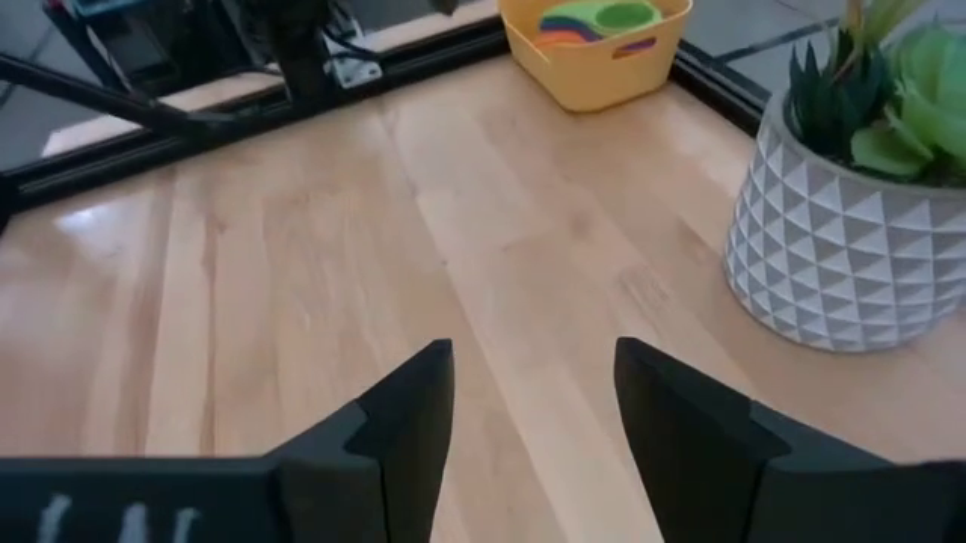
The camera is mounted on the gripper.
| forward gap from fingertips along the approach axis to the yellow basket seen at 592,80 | 16 inches. |
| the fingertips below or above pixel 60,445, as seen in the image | Above. |
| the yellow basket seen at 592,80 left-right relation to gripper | Right. |
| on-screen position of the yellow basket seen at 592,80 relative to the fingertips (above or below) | Above. |
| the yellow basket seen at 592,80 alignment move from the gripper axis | Right 4 inches, up 3 inches. |
